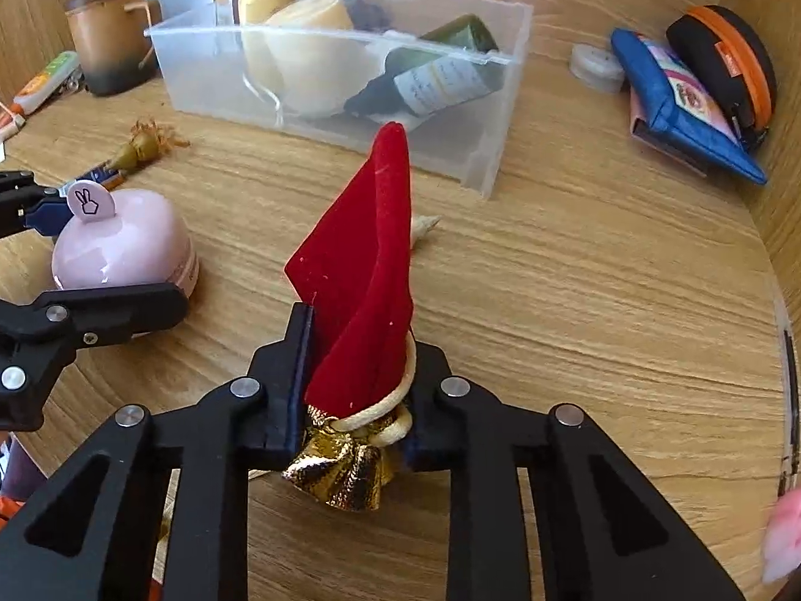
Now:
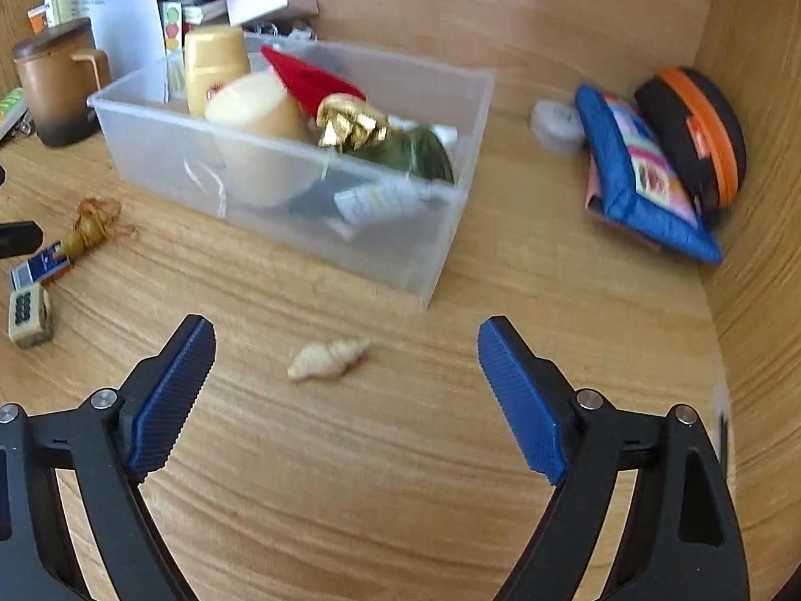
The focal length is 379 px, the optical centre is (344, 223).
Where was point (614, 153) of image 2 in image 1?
[652, 74]
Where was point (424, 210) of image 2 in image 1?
[480, 85]
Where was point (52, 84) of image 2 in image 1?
[104, 32]
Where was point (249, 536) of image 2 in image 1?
hidden
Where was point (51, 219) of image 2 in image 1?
[101, 147]
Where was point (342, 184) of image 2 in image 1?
[401, 68]
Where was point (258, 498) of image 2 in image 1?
hidden
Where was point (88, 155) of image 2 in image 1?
[140, 97]
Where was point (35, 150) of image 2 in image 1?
[84, 101]
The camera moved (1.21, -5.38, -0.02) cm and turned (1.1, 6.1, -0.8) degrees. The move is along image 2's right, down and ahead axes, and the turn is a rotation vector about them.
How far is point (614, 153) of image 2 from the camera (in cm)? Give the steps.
Match in image 1: (652, 74)
Lens distortion: too large to triangulate
Depth by eye: about 22.9 cm
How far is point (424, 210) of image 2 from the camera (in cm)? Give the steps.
Match in image 1: (480, 85)
Lens distortion: too large to triangulate
Depth by eye: about 15.8 cm
